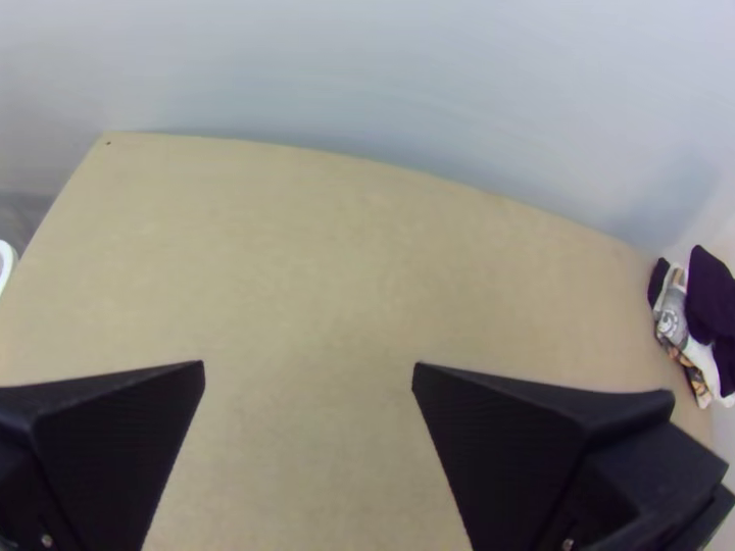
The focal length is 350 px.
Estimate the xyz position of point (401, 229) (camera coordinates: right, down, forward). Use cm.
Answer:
(4.1, -5.5, 41.5)

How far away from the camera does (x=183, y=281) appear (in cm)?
30.3

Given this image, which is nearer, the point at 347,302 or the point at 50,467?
the point at 50,467

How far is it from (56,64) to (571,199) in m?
0.866

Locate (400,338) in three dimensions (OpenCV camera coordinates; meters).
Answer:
(0.033, 0.060, 0.335)

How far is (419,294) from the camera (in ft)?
1.211

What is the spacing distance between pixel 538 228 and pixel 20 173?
926 mm

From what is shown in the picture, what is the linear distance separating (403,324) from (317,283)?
0.308ft

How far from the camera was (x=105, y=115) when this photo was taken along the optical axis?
36.8 centimetres

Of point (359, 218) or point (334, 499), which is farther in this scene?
point (359, 218)

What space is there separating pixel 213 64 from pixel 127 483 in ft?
1.476

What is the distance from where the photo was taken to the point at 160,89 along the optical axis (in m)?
0.360

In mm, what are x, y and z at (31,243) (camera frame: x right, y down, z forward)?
(-383, -41, 266)

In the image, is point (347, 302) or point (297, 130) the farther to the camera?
point (297, 130)

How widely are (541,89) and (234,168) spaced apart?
434mm

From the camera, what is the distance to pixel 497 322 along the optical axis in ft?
1.240

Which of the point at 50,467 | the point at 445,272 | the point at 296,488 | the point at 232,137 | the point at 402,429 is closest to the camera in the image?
the point at 50,467

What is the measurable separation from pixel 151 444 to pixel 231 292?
0.857 ft

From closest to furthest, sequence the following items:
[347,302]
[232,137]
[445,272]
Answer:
[347,302] → [445,272] → [232,137]

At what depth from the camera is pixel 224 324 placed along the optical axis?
29.3 centimetres

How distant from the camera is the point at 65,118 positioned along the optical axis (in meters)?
0.349

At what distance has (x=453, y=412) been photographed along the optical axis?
89 millimetres

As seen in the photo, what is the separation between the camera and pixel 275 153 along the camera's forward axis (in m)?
0.435
